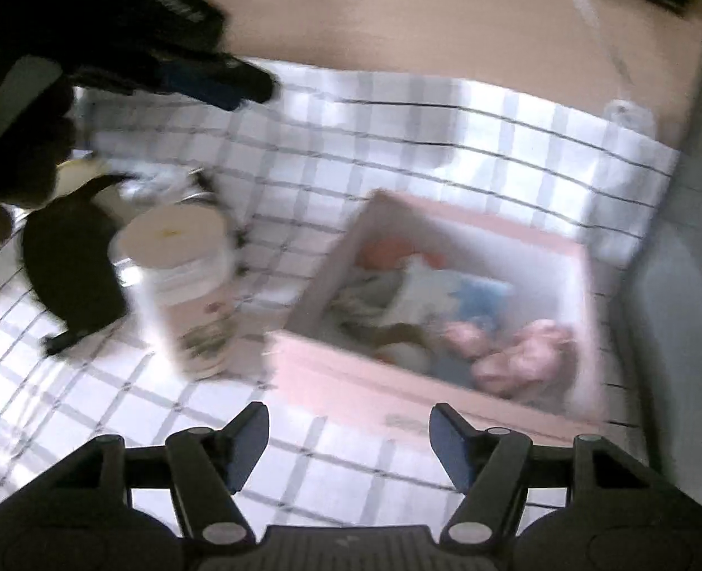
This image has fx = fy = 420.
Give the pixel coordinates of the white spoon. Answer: not in view
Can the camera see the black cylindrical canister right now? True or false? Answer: false
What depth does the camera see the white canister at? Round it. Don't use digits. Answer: twenty-three centimetres
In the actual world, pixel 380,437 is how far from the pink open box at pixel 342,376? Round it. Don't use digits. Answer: five centimetres
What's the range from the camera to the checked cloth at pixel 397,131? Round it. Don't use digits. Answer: thirty-eight centimetres
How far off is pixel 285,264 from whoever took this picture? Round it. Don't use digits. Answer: thirty-eight centimetres
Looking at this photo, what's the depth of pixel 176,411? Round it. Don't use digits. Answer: twenty-five centimetres
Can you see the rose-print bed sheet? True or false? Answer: false
